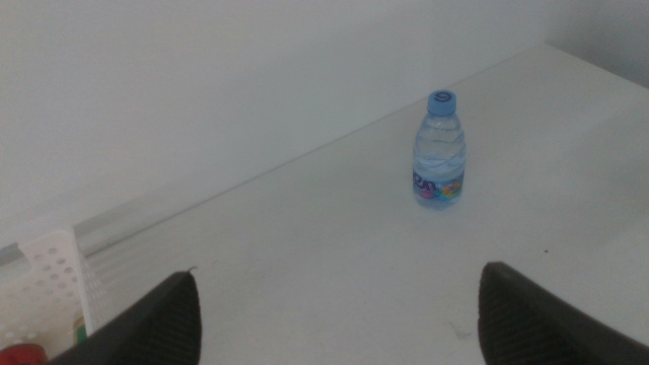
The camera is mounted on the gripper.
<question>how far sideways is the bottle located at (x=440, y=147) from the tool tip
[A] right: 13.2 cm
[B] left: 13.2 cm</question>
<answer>A</answer>
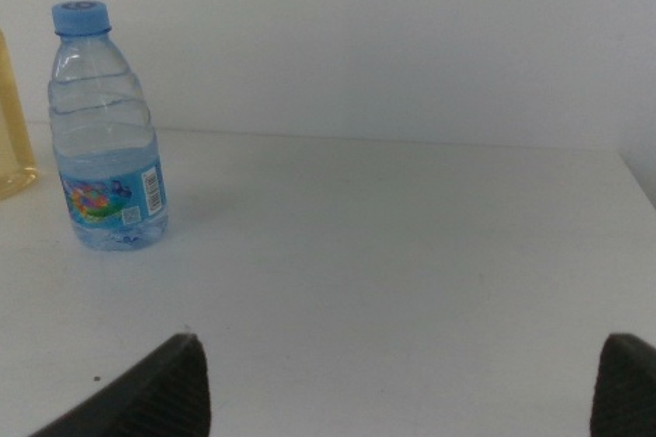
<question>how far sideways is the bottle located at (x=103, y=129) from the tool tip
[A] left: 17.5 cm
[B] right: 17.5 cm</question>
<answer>A</answer>
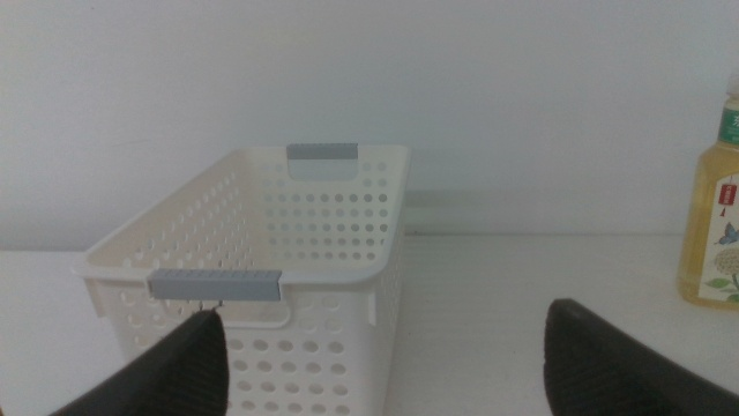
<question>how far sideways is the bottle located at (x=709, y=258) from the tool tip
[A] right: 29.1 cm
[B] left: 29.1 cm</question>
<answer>A</answer>
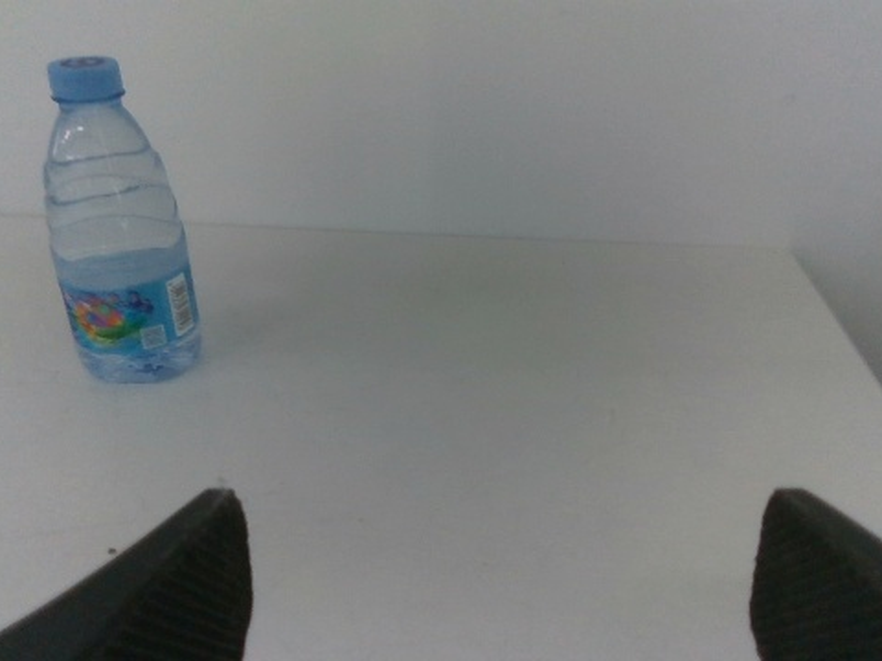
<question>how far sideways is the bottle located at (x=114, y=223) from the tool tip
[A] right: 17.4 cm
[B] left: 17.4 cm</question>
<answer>B</answer>
